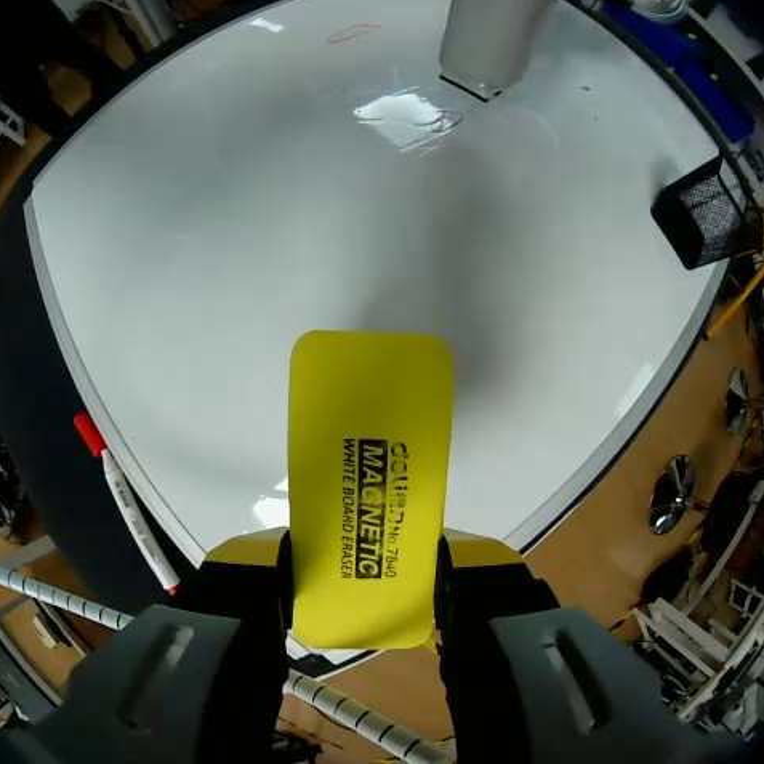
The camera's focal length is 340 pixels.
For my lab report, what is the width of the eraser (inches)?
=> approx. 1.7 in
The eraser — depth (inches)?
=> approx. 3.6 in
